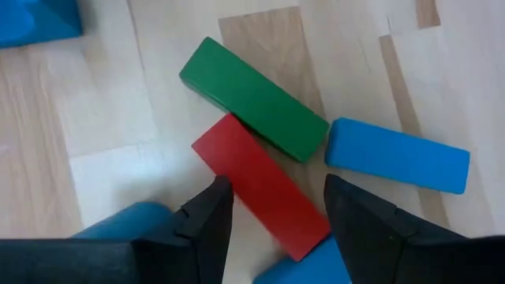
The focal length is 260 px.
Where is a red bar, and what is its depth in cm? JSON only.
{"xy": [260, 185], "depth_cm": 11.9}
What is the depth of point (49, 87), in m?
0.123
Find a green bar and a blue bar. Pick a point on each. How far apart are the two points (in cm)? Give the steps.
Green bar: at (252, 99), depth ≈ 12.2 cm
Blue bar: at (398, 155), depth ≈ 13.0 cm
Gap across the image ≈ 7.9 cm
Depth gap = 13.0 − 12.2 = 0.8 cm
Total distance = √(gap across the image² + depth gap²) = √(7.9² + 0.8²) = 7.9 cm
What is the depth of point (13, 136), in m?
0.120
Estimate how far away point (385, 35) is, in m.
0.149
